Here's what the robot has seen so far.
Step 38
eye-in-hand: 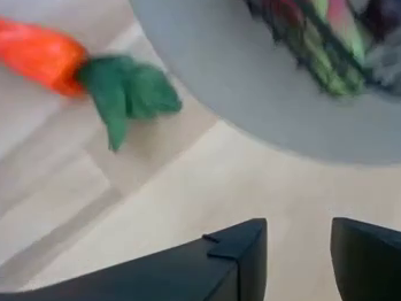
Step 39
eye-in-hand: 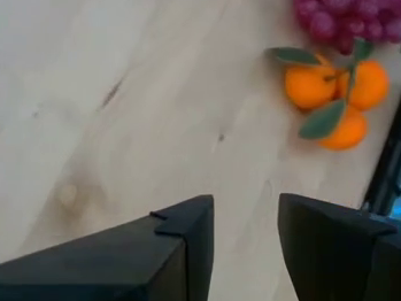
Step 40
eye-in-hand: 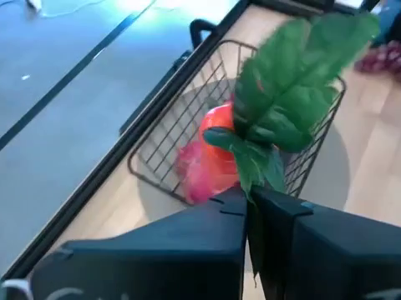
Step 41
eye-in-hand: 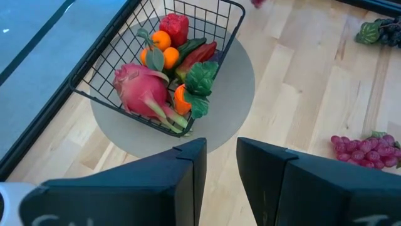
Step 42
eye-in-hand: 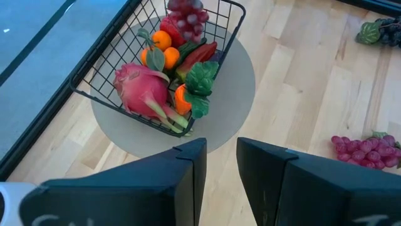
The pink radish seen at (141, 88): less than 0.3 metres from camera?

Nope

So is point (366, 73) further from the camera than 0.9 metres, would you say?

Nope

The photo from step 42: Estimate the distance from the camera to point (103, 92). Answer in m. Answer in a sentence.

Point (103, 92) appears at a camera distance of 0.462 metres.

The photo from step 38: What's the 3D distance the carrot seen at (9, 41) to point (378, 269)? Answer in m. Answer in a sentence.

The segment joining the carrot seen at (9, 41) and point (378, 269) has a length of 0.265 metres.

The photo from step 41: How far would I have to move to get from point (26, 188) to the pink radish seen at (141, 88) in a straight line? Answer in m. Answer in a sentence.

As the crow flies, point (26, 188) to the pink radish seen at (141, 88) is 0.278 metres.

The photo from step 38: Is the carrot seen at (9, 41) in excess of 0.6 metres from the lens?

Nope

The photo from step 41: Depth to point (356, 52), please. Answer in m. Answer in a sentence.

Along the camera's viewing axis, point (356, 52) is 0.499 metres out.

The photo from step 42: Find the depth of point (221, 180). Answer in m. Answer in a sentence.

In camera coordinates, point (221, 180) has a depth of 0.396 metres.

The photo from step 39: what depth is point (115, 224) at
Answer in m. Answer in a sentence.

Point (115, 224) appears at a camera distance of 0.269 metres.

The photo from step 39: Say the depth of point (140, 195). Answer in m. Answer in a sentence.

The photo places point (140, 195) at a depth of 0.275 metres.

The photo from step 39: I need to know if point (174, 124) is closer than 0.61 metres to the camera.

Yep

